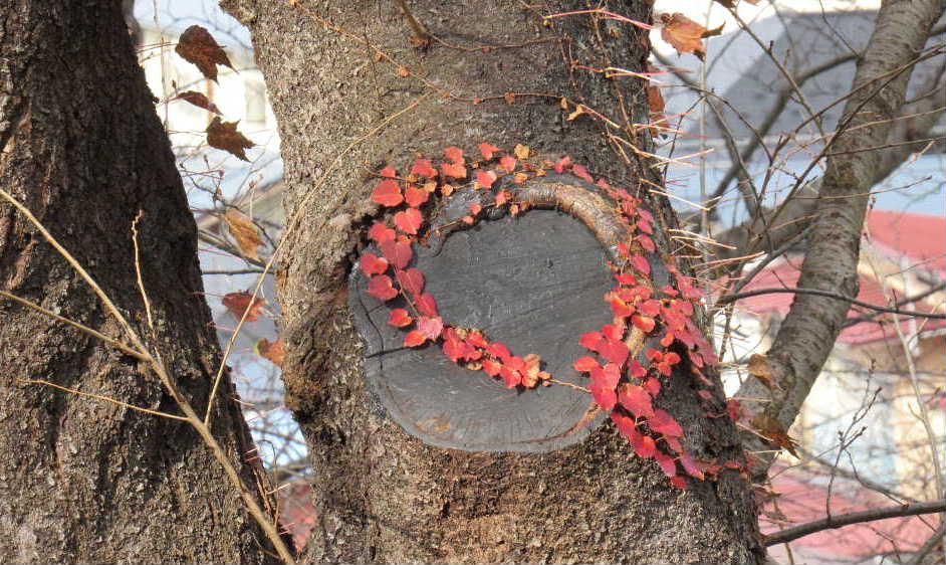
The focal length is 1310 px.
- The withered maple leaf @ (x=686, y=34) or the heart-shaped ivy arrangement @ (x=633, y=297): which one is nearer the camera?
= heart-shaped ivy arrangement
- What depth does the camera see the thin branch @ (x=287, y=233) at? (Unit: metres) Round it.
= 1.30
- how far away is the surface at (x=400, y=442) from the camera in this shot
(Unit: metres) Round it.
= 1.17
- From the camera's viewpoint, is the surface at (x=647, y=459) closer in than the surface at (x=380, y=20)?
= Yes
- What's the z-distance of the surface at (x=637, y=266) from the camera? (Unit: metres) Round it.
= 1.19
